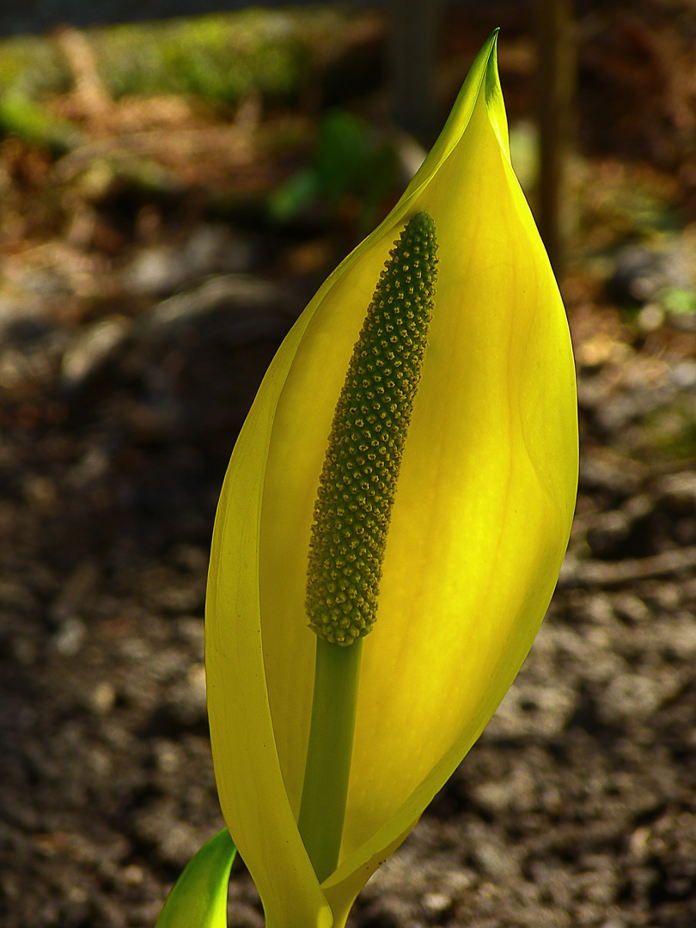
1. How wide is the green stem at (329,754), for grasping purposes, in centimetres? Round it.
About 1 centimeter
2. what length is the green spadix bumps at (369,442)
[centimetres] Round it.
About 9 centimeters
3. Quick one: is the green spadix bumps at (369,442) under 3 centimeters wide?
Yes
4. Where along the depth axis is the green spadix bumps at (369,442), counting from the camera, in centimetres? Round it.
About 29 centimeters
